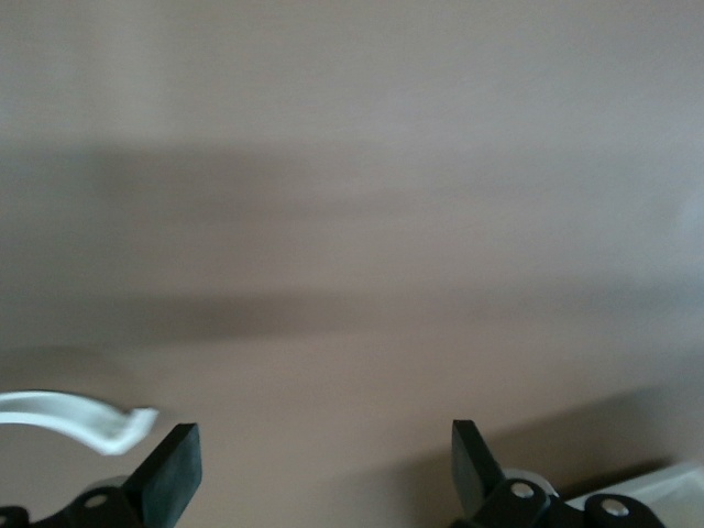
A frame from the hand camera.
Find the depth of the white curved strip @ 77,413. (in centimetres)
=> 28.0 centimetres
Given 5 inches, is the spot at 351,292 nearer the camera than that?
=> No
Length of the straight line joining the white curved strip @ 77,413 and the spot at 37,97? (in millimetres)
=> 196 millimetres
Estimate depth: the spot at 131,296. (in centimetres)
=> 27.4 centimetres
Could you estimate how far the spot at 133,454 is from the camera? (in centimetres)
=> 30.7 centimetres
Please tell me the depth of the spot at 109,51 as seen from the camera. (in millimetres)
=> 234 millimetres
